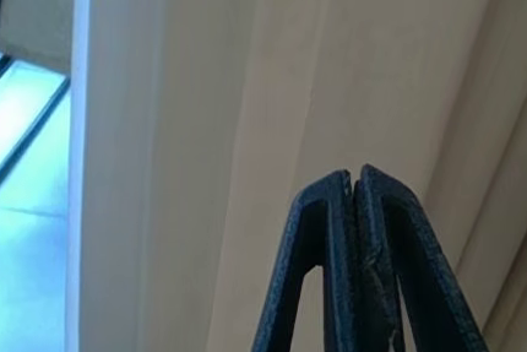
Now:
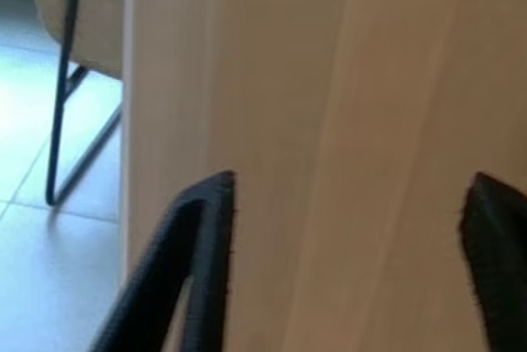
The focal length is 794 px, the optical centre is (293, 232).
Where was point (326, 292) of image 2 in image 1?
[278, 56]
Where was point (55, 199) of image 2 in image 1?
out of view
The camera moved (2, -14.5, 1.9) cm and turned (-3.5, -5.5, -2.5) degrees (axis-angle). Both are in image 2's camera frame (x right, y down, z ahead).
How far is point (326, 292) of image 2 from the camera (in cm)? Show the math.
Match in image 1: (278, 56)
Lens distortion: small
Corrected for the turn = (278, 56) rotated by (3.5, 5.5, 2.5) degrees = (364, 5)
Shift in y = 5 − 292 = -287 px
Pixels from centre = 5 − 232 = -227 px
Depth = (focal length × move down − pixels from centre × move ahead) / shift = (794 × (-14.5) − (-227) × 1.9) / (-287) = (-11513 − (-431.3)) / (-287) = -11081.7 / (-287) = 38.6 cm
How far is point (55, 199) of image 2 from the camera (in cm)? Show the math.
Match in image 1: out of view, so can't triangulate
Depth ≈ 180.2 cm
